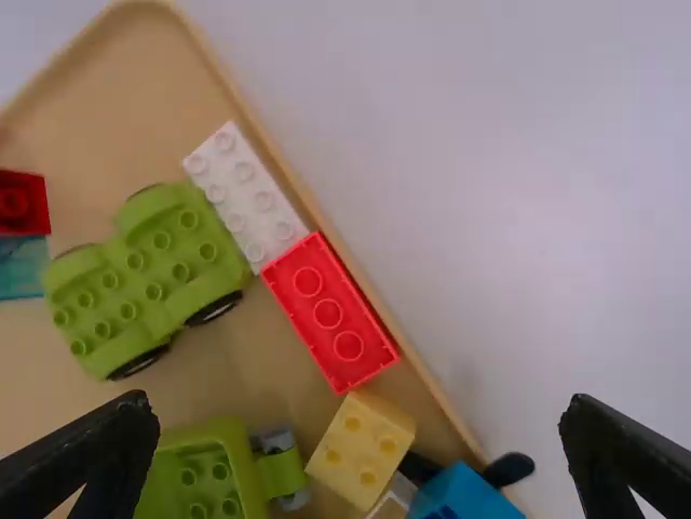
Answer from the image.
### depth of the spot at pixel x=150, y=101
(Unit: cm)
The spot at pixel x=150, y=101 is at a depth of 20.7 cm.

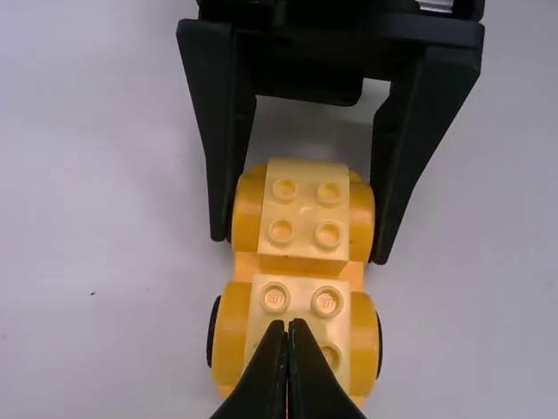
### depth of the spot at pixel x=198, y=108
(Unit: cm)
The spot at pixel x=198, y=108 is at a depth of 12.3 cm.

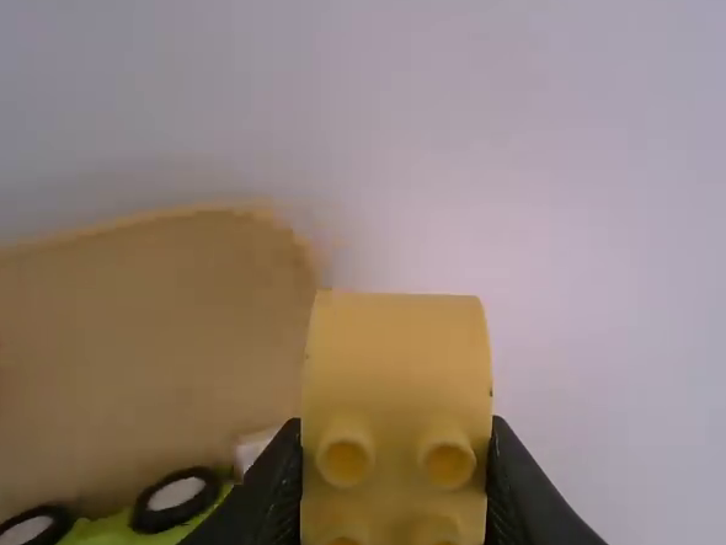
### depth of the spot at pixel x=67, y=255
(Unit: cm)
The spot at pixel x=67, y=255 is at a depth of 15.7 cm.

